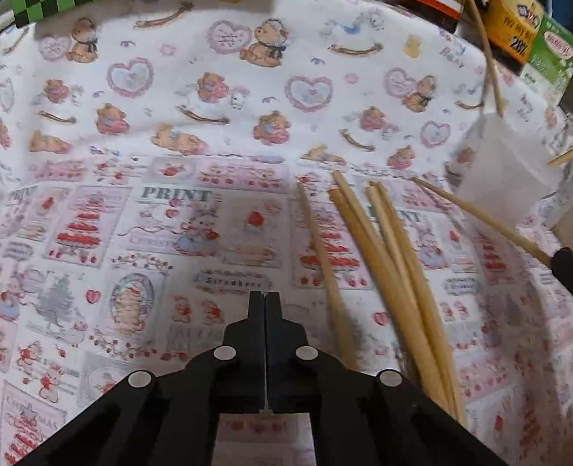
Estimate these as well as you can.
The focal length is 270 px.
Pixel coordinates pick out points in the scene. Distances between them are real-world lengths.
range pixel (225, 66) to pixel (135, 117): 8.1cm
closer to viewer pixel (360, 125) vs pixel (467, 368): pixel (467, 368)
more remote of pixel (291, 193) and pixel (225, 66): pixel (291, 193)
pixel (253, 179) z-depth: 20.7cm
